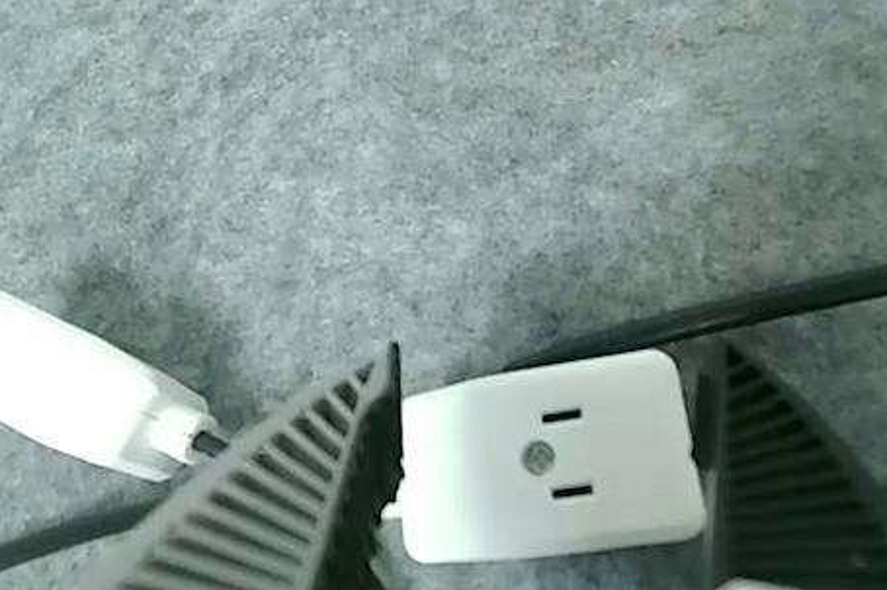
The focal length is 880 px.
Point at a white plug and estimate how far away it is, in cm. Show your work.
Position in the image: (55, 381)
Opposite edges: (40, 442), (93, 336)
Apparent size = √((93 - 40)² + (442 - 336)²) = 119 px
Actual size ≈ 2.1 cm
Distance from the camera = focal length × actual size / apparent size = 880 × 2.1 / 119 = 15.5 cm
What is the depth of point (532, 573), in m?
0.157
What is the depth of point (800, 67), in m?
0.179
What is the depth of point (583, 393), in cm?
14.4
